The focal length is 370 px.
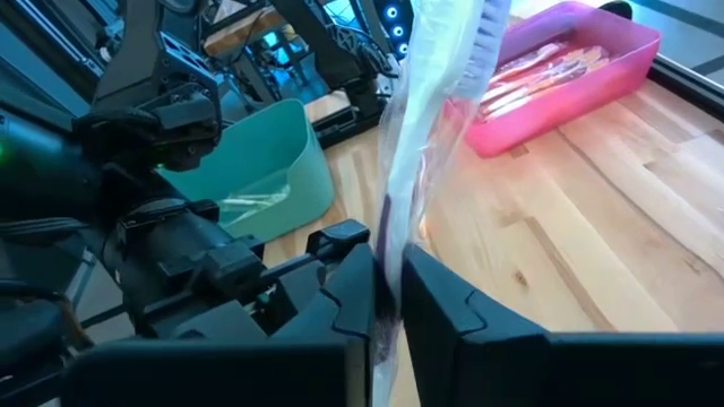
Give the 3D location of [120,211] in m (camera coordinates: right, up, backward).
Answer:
(-0.124, -0.006, -0.189)

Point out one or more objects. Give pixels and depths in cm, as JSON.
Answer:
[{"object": "wrapped toothbrush", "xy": [436, 103], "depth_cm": 9.5}]

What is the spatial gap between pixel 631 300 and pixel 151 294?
380 millimetres

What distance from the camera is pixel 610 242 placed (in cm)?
36.9

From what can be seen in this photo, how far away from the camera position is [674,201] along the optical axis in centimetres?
36.9

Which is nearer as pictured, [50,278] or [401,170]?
[401,170]

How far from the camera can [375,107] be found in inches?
25.25

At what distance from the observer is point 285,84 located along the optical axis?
2.109 m

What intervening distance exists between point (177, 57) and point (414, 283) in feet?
0.736

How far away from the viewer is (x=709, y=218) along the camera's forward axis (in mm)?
346

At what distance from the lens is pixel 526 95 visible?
0.539 metres

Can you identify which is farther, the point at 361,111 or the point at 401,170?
the point at 361,111

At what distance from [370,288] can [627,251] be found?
1.259 ft

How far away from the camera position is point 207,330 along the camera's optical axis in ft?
0.424

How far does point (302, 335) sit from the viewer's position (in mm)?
59

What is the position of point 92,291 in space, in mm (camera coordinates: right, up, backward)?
(-1580, -539, -2149)

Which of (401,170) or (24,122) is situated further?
(24,122)

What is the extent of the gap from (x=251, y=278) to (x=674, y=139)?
486 mm
